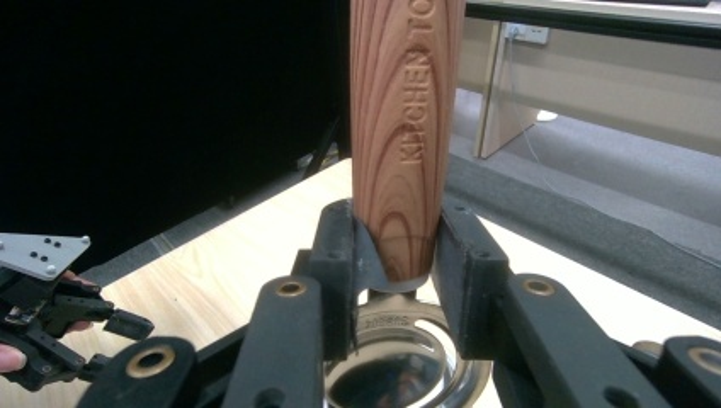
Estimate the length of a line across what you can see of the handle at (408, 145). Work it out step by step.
True size ≈ 2.2 cm
Edges: (352, 145), (448, 145)
Size in pixels = 448 - 352 = 96 px
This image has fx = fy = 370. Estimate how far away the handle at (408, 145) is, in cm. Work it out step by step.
Depth = focal length * true size / size in pixels = 370 * 2.2 / 96 = 8.5 cm
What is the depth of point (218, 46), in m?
1.045
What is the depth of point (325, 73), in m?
1.408
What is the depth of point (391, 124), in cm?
8.2
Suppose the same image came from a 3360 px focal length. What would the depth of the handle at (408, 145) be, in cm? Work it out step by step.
Depth = focal length * true size / size in pixels = 3360 * 2.2 / 96 = 77.0 cm
